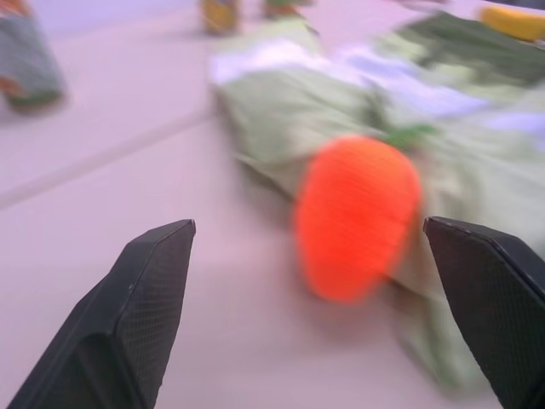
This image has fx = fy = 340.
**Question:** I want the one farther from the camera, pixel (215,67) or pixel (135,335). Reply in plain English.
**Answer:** Between pixel (215,67) and pixel (135,335), the greater distance from the camera belongs to pixel (215,67).

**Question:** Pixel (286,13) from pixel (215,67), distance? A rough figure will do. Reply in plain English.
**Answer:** Measured point to point, pixel (286,13) and pixel (215,67) are 9 inches apart.

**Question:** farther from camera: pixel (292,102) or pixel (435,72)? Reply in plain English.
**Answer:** Between pixel (292,102) and pixel (435,72), the object deeper in the scene is pixel (435,72).

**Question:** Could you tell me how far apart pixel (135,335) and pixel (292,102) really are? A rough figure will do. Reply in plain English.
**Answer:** The direct distance between pixel (135,335) and pixel (292,102) works out to 8 inches.

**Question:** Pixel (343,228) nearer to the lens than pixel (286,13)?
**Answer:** yes

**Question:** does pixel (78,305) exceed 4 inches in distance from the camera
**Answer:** no

